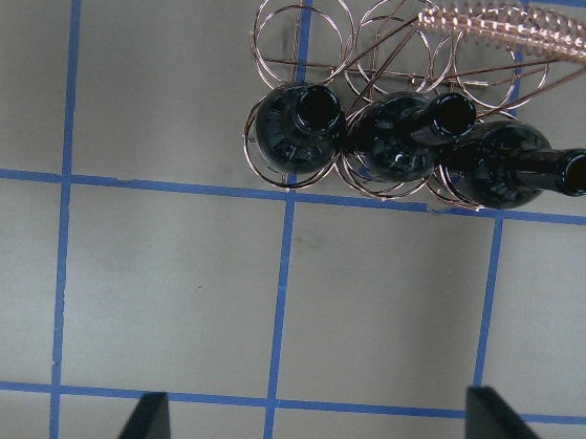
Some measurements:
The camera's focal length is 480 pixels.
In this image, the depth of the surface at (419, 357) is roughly 56 centimeters.
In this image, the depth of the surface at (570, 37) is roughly 21 centimeters.
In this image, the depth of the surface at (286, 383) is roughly 56 centimeters.
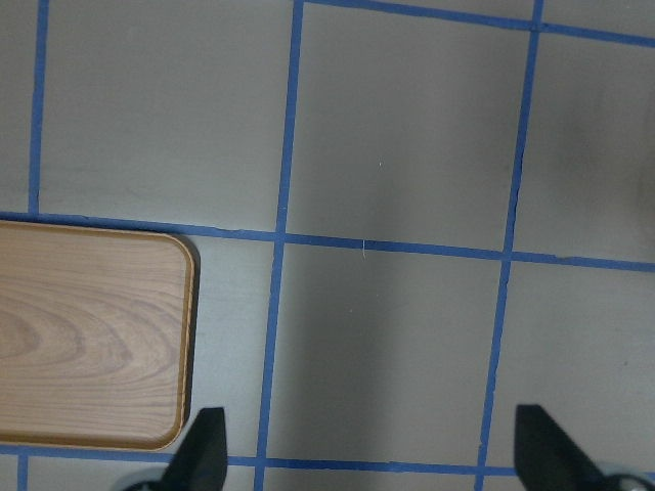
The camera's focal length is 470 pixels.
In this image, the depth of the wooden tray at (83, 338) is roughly 48 centimeters.
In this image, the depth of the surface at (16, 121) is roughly 46 centimeters.
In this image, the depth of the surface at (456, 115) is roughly 49 centimeters.
